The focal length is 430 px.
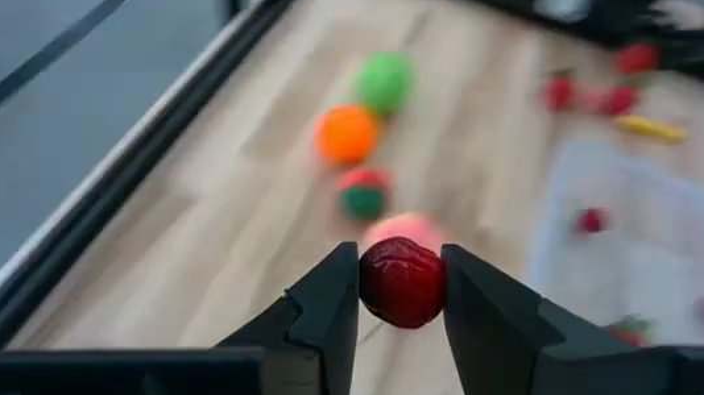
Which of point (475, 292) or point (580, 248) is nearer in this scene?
point (475, 292)

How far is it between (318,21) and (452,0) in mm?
187

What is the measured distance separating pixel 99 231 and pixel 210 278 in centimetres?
9.4

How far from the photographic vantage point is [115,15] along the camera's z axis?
1837mm

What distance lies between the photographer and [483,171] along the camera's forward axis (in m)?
0.401

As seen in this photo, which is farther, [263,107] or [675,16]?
[675,16]

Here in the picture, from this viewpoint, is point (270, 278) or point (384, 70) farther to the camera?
point (384, 70)

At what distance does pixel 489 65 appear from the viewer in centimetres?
48.7

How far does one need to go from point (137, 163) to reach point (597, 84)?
0.496 metres

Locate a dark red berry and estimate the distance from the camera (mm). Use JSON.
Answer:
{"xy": [401, 282], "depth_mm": 95}

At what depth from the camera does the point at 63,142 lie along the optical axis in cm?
146.4

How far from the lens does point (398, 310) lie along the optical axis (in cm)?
9.7

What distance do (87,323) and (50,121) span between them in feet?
5.067

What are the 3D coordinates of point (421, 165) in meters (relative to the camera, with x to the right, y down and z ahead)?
(0.065, -0.030, 0.397)

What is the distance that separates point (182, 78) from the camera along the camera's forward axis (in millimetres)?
407

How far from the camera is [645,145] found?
445mm

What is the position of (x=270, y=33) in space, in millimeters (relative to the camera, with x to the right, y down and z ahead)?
(-90, -183, 472)

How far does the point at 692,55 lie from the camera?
1.623ft
